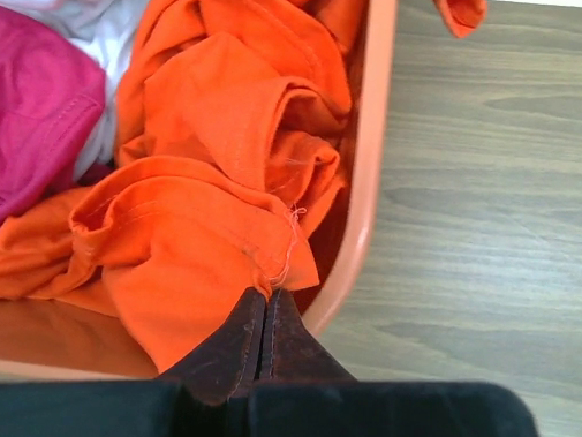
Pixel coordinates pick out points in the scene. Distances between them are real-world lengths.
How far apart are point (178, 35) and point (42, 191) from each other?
0.350 ft

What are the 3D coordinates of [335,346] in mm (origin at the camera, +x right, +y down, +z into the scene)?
(32, 91, 315)

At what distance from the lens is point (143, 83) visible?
23.5 centimetres

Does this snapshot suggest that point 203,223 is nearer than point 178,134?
Yes

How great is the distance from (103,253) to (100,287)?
1.75 inches

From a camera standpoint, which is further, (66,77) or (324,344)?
(324,344)

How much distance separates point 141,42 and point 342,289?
0.161 metres

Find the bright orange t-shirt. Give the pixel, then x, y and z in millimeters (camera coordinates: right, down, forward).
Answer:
[216,137], at (-29, -31, 175)

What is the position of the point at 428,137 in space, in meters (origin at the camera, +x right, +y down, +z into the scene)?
(0.095, -0.055, 0.316)

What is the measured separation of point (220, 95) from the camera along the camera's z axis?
0.611 ft

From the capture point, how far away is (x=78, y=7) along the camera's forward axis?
0.831 ft

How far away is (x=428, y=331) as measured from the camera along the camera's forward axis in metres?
0.310

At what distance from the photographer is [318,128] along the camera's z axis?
0.639 feet

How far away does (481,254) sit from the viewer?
0.310m

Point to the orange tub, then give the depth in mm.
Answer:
[371, 137], 151 mm

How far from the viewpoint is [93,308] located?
0.779 feet

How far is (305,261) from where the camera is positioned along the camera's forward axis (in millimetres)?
147

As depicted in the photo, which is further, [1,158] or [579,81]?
[579,81]
